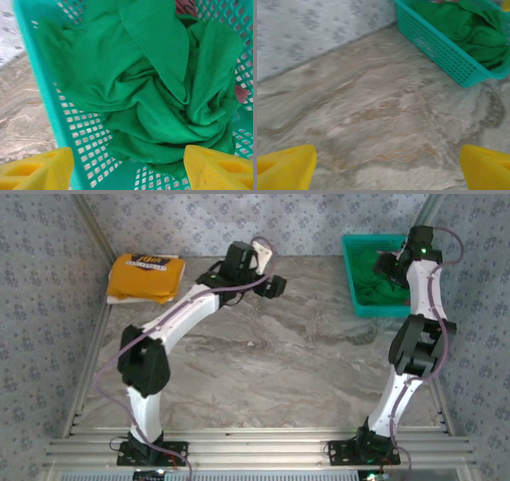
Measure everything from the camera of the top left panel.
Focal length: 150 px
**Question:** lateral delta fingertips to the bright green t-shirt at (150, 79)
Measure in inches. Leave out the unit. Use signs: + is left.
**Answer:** -1.0

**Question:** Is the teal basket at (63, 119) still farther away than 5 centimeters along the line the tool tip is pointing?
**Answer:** Yes.

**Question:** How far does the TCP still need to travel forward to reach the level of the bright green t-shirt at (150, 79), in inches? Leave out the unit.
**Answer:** 3.6

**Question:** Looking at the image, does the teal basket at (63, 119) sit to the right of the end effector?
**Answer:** No.

